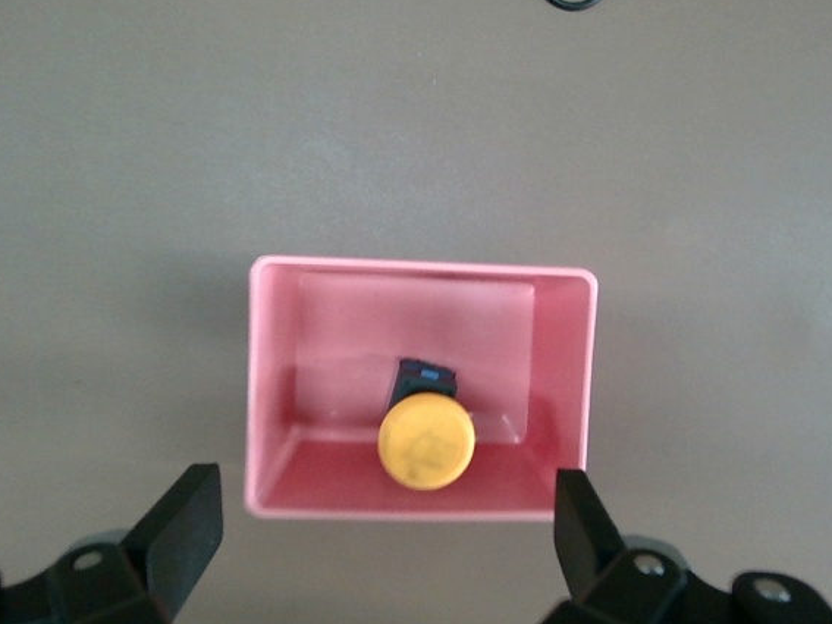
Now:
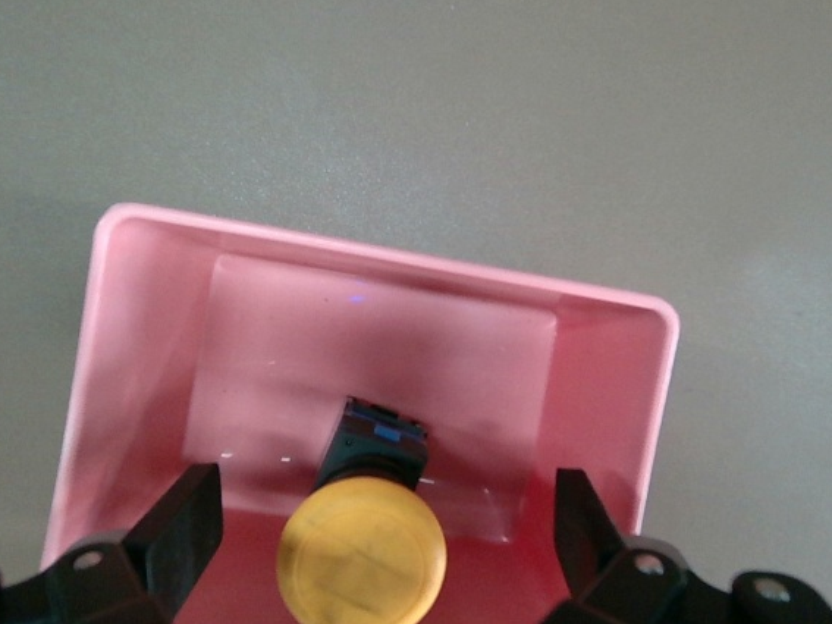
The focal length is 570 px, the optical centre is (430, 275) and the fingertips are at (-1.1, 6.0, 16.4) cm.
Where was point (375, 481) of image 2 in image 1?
[428, 395]
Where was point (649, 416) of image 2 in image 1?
[587, 348]
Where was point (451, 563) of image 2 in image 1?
[482, 454]
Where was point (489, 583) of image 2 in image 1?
[508, 464]
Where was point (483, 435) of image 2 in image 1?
[493, 372]
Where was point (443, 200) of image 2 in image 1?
[446, 215]
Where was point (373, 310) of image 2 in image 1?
[408, 298]
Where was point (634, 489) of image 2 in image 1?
[583, 396]
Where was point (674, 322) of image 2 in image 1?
[594, 283]
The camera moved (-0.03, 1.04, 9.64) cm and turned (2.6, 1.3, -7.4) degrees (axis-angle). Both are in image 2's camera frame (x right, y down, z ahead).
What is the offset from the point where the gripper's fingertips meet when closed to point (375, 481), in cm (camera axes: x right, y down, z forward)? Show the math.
Match in image 1: (428, 395)
Lens distortion: small
Without the rotation = (428, 395) rotated by (-2.6, -1.3, 7.4) degrees = (398, 420)
Parallax in y = 420 − 481 = -61 px
Pixels from centre = 420 − 275 = 145 px
Depth = (focal length × move down − pixels from centre × move ahead) / parallax = (570 × 1.04 − 145 × 9.64) / (-61) = (592.8 − 1397.8) / (-61) = -805 / (-61) = 13.2 cm
Right of the camera = (x − centre x) × depth / focal length = (375 − 430) × 13.2 / 570 = -1.3 cm
Down from the camera = (y − centre y) × depth / focal length = (481 − 275) × 13.2 / 570 = 4.8 cm
Offset = (right, down, depth) − fingertips = (-1.3, 4.8, 13.2) − (-1.1, 6.0, 16.4) = (-0.2, -1.2, -3.2) cm
Between the fingers? maybe
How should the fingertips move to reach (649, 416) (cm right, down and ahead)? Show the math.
Match in image 1: (587, 348)
Lens distortion: small
Without the rotation = (587, 348) rotated by (-2.6, -1.3, 7.4) degrees = (562, 393)
Parallax in x = 562 − 649 = -87 px
Pixels from centre = 562 − 430 = 132 px
Depth = (focal length × move right − pixels from centre × move ahead) / parallax = (570 × (-0.03) − 132 × 9.64) / (-87) = (-17.1 − 1272.48) / (-87) = -1289.58 / (-87) = 14.8 cm
Right of the camera = (x − centre x) × depth / focal length = (649 − 430) × 14.8 / 570 = 5.7 cm
Down from the camera = (y − centre y) × depth / focal length = (416 − 275) × 14.8 / 570 = 3.7 cm
Offset = (right, down, depth) − fingertips = (5.7, 3.7, 14.8) − (-1.1, 6.0, 16.4) = (6.8, -2.3, -1.6) cm
Between the fingers? no
